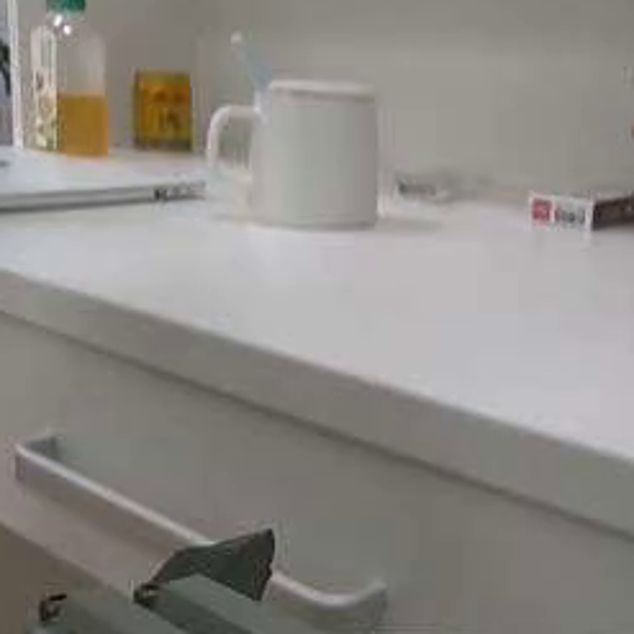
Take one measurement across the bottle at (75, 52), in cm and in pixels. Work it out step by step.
Physical size ≈ 6.8 cm
Edge pixels: (31, 49), (102, 54)
Size in the image = √((102 − 31)² + (54 − 49)²) = 71 px
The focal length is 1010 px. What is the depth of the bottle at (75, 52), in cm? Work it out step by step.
Distance from the camera = focal length × physical size ÷ size in the image = 1010 × 6.8 ÷ 71 = 96.7 cm
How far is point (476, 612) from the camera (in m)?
0.352
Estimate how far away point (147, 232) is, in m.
0.643
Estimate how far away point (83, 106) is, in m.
1.020
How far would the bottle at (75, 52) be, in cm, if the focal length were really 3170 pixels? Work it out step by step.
Distance from the camera = focal length × physical size ÷ size in the image = 3170 × 6.8 ÷ 71 = 303.6 cm
